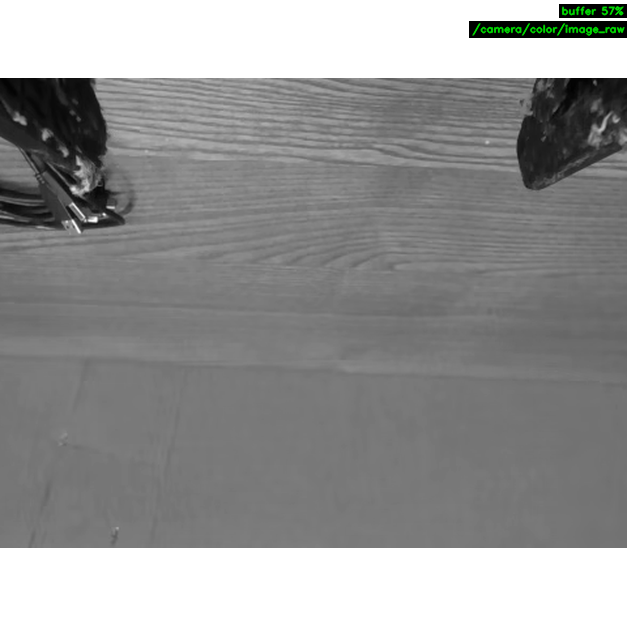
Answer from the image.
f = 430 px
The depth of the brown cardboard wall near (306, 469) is 56.0 centimetres.
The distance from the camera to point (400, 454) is 57.6 centimetres.
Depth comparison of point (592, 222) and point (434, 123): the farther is point (592, 222).
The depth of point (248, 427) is 58.4 centimetres.
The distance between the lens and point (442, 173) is 30.8 centimetres.
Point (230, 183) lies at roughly 32.0 centimetres from the camera.
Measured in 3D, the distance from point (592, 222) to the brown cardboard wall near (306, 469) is 42.4 centimetres.
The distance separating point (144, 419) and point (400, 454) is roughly 35.4 centimetres.
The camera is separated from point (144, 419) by 58.2 centimetres.
